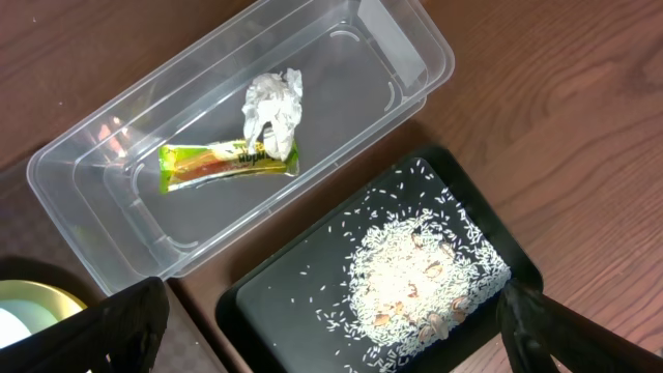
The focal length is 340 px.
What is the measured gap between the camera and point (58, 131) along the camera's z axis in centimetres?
34.9

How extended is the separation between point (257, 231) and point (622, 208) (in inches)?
15.47

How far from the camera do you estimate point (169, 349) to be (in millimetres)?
342

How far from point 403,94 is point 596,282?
0.288 metres

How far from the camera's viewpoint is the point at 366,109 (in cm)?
35.3

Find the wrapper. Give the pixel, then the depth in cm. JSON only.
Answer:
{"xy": [229, 161], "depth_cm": 32.5}

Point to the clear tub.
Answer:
(403, 62)

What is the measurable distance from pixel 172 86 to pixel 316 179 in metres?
0.156

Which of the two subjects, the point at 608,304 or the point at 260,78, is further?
the point at 608,304

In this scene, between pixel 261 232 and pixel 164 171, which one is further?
pixel 261 232

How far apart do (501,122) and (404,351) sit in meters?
0.263

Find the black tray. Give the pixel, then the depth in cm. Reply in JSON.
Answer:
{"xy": [280, 321], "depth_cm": 34.7}

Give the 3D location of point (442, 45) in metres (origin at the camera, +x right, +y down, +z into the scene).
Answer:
(0.087, -0.107, 0.255)

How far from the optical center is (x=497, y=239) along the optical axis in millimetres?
346

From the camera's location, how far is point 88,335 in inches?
2.61

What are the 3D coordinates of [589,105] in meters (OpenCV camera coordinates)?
(0.286, -0.087, 0.364)

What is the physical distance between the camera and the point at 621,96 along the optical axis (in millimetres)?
365

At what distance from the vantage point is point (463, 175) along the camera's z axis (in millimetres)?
331

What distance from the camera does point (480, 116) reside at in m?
0.360
